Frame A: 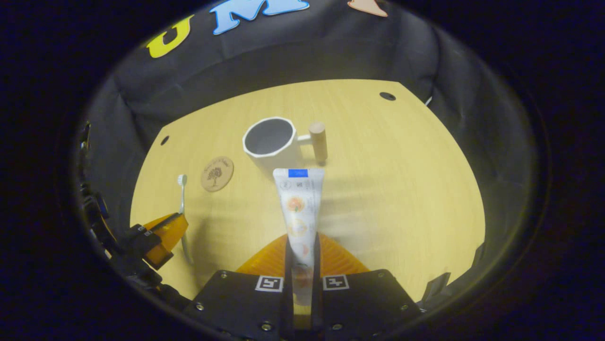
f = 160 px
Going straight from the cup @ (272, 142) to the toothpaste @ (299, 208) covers 17.0 centimeters.
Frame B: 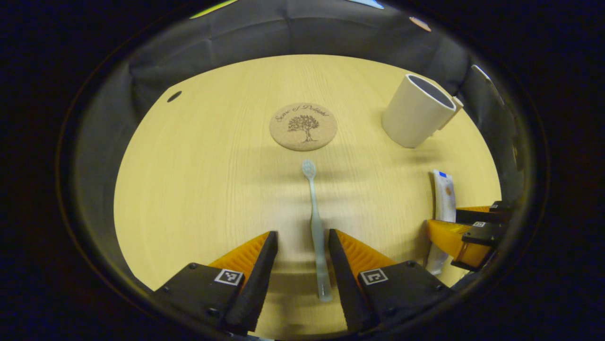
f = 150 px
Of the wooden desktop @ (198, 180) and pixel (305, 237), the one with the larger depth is the wooden desktop @ (198, 180).
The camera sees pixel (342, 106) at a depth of 22.6 centimeters.
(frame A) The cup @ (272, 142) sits 24.9 centimeters from the camera.
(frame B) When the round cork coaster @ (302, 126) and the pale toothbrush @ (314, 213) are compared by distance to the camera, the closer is the pale toothbrush.
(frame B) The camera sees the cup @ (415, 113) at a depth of 13.5 centimeters.
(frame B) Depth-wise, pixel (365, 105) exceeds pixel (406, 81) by 11.5 centimeters.
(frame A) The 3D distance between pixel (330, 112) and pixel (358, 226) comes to 29.1 centimeters.
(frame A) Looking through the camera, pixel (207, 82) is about 39.3 centimeters away.
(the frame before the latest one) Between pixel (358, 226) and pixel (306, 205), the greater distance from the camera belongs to pixel (358, 226).
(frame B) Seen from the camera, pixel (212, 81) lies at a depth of 28.6 centimeters.
